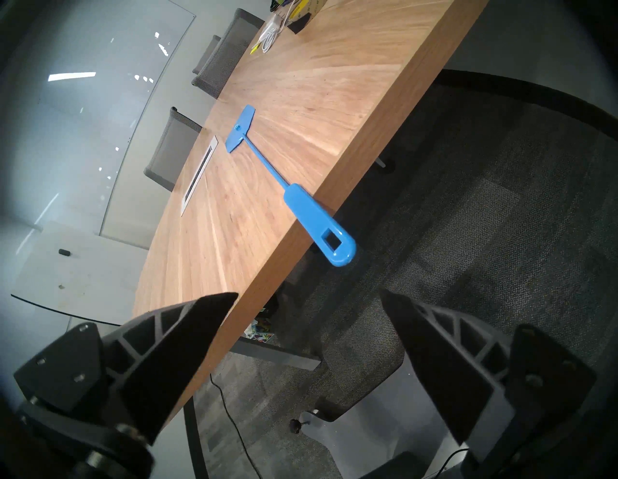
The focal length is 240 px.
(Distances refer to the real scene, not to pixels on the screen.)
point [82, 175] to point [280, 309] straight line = 108.7 inches
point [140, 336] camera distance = 2.5 inches
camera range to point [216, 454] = 56.4 inches
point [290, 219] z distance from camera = 8.6 inches
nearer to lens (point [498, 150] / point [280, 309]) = Point [498, 150]
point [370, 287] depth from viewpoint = 38.5 inches
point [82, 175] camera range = 87.4 inches
